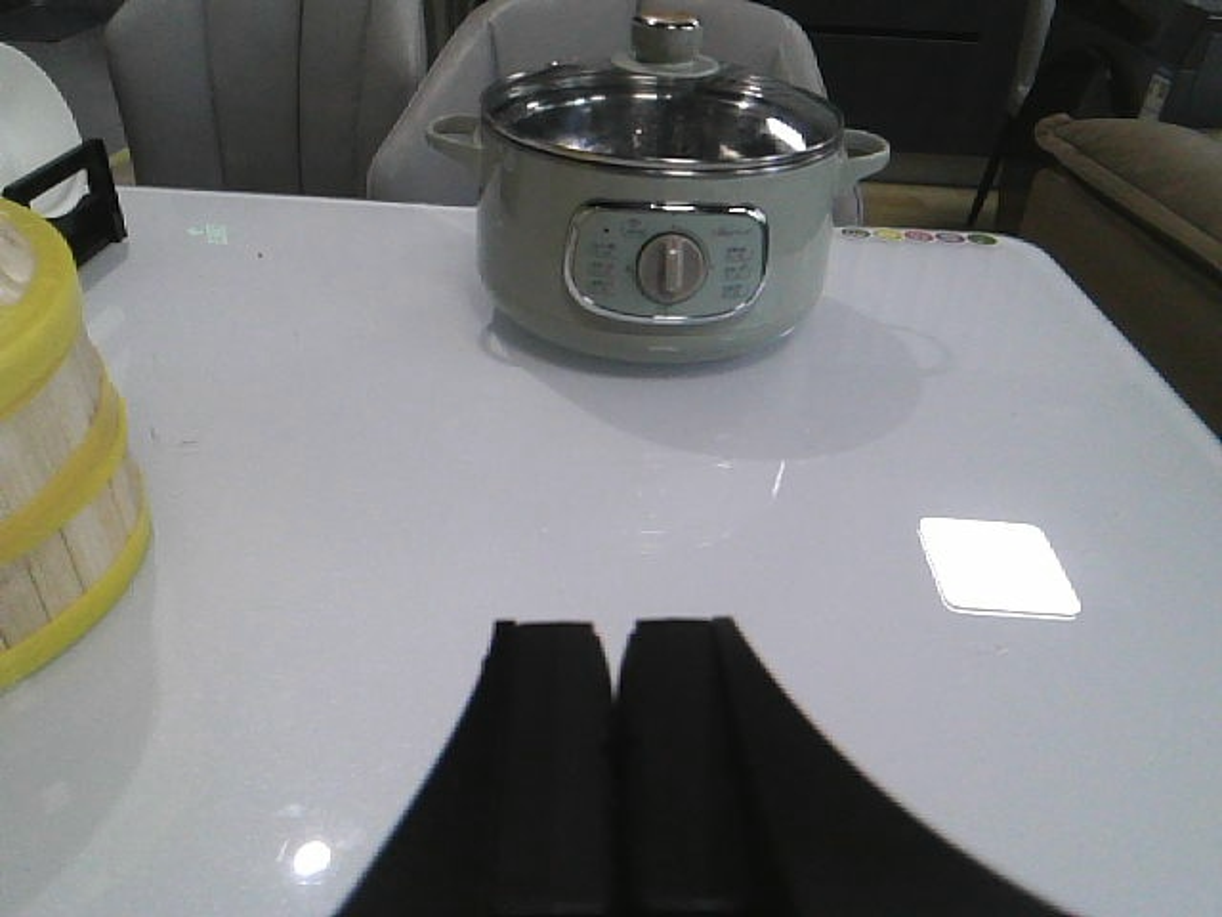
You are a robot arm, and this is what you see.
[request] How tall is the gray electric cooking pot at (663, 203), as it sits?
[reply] 7.2 inches
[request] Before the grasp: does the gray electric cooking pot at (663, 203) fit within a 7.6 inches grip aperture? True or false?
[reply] False
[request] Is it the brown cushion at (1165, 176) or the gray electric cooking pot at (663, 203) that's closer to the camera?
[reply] The gray electric cooking pot
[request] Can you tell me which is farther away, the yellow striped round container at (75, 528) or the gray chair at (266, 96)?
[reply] The gray chair
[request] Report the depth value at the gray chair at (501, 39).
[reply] 36.9 inches
